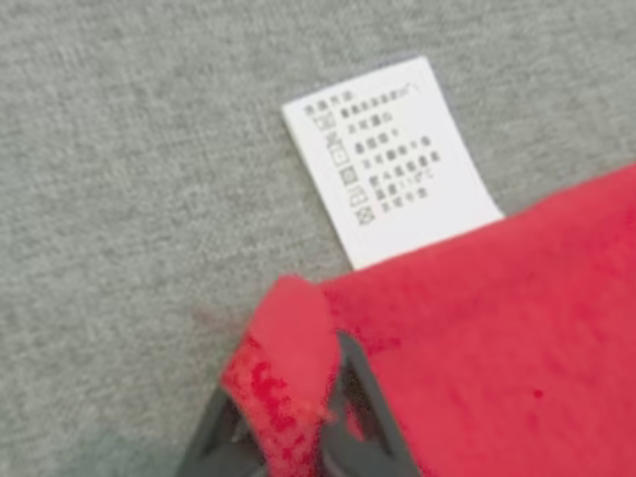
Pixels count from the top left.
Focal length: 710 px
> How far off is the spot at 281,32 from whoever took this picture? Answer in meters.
approximately 0.118 m
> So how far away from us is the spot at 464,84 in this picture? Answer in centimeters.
approximately 12.3 cm
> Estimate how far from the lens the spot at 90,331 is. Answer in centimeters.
approximately 9.2 cm
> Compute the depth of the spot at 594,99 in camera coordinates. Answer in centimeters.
approximately 12.9 cm
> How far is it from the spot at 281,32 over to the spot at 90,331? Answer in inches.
approximately 2.3 in
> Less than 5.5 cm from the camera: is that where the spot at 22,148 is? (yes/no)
no
